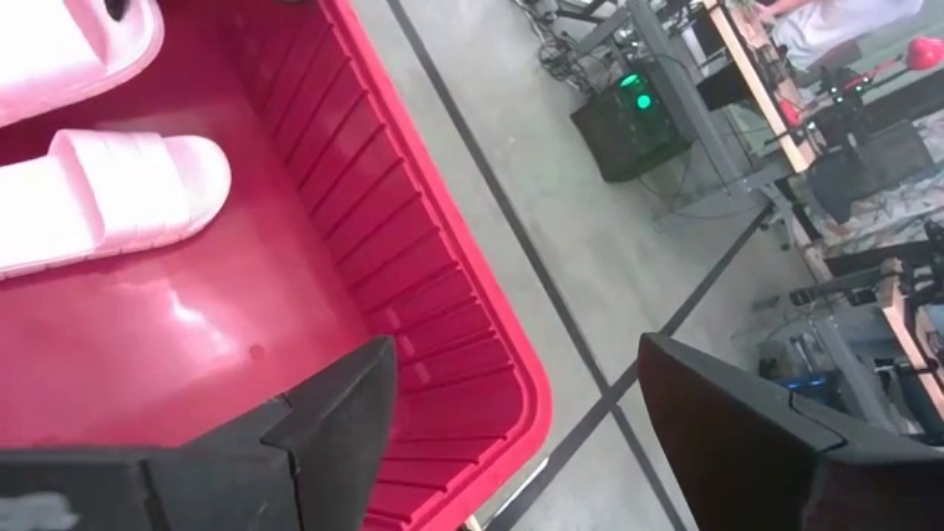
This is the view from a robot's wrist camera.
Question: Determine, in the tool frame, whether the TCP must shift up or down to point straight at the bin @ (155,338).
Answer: Down

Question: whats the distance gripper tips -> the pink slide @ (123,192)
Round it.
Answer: About 42 cm

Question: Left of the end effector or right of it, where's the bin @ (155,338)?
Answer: Left

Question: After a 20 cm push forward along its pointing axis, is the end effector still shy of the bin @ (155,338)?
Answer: Yes

